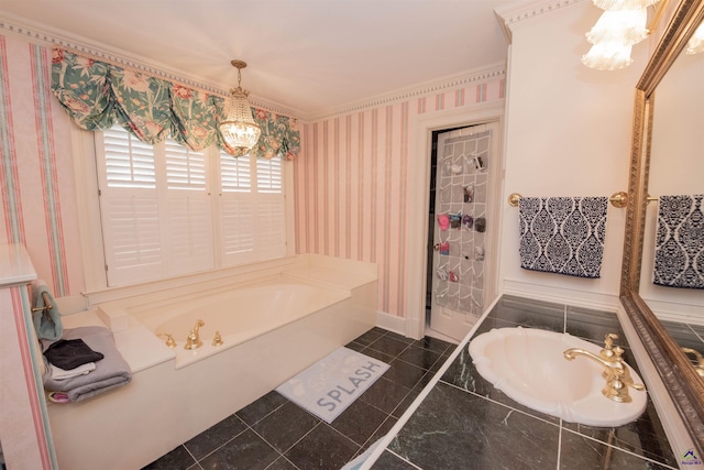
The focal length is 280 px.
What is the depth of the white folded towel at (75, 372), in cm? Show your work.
Opposite edges: (48, 369), (96, 368)
True span ~ 21.4 cm
Span in the image = sqrt((96 - 48)**2 + (369 - 368)**2) = 48 px
Depth = focal length * true span / span in the image = 280 * 21.4 / 48 = 124.8 cm
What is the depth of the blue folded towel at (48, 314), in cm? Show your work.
Opposite edges: (38, 279), (51, 341)
True span ~ 30.4 cm
Span in the image = sqrt((51 - 38)**2 + (341 - 279)**2) = 63 px
Depth = focal length * true span / span in the image = 280 * 30.4 / 63 = 135.1 cm
